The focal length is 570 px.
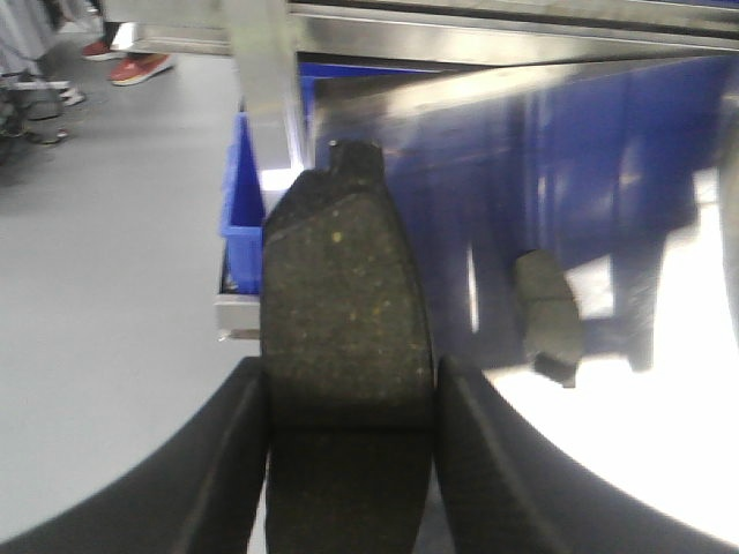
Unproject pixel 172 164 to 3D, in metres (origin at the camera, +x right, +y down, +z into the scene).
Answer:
(-0.597, -0.287, 1.874)

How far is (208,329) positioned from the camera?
1.385 meters

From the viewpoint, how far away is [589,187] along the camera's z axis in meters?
0.489

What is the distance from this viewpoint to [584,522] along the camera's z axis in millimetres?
63

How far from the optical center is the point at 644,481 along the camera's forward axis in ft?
1.099

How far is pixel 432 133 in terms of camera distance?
549mm

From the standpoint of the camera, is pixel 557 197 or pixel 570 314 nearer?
pixel 570 314

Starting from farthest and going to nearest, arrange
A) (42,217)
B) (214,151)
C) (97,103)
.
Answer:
1. (97,103)
2. (214,151)
3. (42,217)

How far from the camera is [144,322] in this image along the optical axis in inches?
55.37

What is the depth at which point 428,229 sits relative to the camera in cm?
47.0

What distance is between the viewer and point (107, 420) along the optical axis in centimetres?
121.7

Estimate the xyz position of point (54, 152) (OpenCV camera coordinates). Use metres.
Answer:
(-1.013, -0.334, 1.940)

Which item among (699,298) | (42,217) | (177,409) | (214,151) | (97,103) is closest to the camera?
(699,298)

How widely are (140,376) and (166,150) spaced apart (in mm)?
906

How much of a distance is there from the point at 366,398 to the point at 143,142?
203.9 cm

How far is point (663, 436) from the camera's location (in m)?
0.353

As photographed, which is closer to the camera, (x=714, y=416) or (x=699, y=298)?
(x=714, y=416)

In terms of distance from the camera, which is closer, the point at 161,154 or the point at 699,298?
the point at 699,298

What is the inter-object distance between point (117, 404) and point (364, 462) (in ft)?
4.199

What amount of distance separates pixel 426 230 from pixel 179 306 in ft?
3.621

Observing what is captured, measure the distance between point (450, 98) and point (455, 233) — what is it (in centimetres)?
18.2

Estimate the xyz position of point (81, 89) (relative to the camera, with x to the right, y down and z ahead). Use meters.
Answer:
(-1.067, -0.635, 2.242)

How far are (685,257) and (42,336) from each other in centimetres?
139.6
